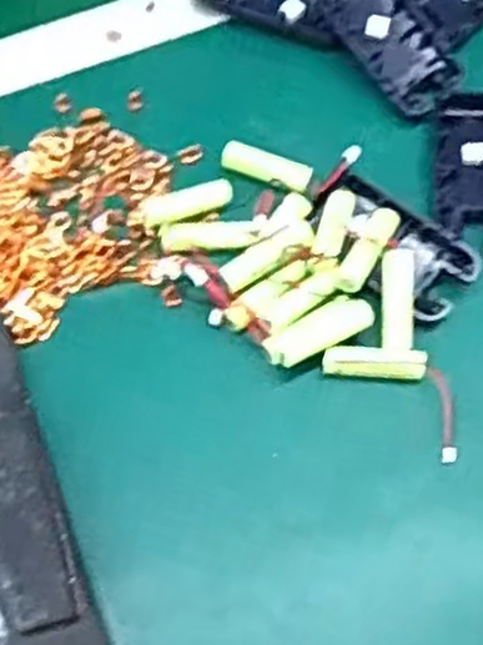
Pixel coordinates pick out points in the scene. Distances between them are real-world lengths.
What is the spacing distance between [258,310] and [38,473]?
0.462ft

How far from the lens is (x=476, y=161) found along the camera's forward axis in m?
0.492

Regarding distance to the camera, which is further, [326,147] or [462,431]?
[326,147]

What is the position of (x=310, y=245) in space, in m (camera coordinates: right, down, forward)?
(0.035, -0.038, 0.442)

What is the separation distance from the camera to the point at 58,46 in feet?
1.756

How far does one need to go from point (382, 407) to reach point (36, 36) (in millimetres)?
315

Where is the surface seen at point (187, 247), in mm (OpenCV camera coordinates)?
(-29, -38, 457)

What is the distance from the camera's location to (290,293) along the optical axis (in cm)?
43.7

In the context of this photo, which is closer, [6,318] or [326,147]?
[6,318]

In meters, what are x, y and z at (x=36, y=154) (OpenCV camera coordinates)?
(-0.117, -0.092, 0.490)

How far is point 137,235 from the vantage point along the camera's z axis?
46.4 cm

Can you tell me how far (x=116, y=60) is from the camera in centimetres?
53.3

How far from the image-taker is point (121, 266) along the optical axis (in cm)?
45.7

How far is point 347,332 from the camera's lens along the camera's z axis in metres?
0.430

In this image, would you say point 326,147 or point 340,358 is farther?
point 326,147

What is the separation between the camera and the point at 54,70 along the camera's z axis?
52.8cm

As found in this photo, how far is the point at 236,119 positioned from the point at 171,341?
147 mm

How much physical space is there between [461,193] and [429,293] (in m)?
0.068

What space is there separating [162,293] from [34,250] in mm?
74

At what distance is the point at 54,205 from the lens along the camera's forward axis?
0.475 meters

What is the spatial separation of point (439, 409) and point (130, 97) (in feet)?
0.850
